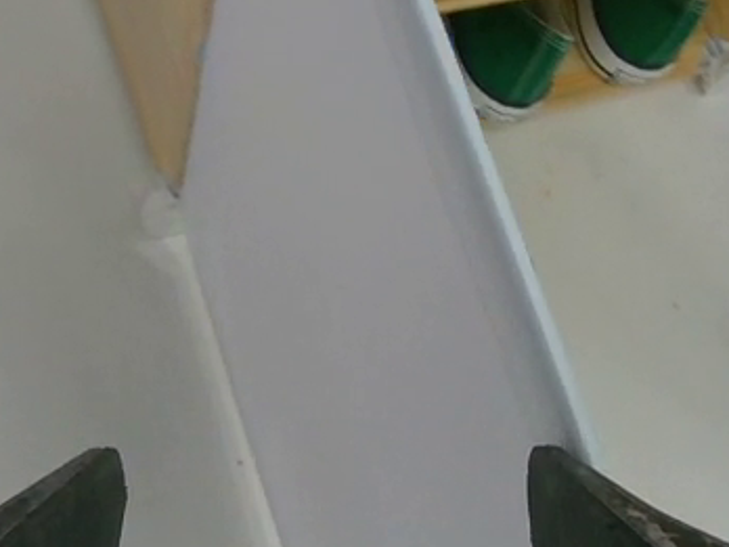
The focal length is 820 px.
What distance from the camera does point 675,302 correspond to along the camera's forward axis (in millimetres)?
542

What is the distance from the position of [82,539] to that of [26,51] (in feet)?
1.316

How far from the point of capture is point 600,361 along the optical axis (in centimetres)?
51.1

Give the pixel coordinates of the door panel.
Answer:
(363, 374)

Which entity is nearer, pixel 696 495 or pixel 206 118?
pixel 206 118

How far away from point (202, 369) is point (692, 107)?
15.60 inches

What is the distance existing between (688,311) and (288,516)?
30.7 centimetres

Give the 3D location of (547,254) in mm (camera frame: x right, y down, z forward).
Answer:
(115, -11, 523)

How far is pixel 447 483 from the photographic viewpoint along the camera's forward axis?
21.6 cm

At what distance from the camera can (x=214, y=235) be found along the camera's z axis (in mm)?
389

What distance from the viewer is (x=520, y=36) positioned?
47.2 centimetres

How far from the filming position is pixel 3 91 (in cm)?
44.4

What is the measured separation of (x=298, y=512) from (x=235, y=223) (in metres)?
0.136

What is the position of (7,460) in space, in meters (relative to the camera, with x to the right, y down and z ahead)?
(-0.176, 0.092, 0.388)

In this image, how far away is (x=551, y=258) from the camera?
0.523m

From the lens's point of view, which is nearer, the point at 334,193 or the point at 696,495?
the point at 334,193

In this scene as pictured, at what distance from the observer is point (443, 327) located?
198 millimetres

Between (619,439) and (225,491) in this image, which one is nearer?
(225,491)
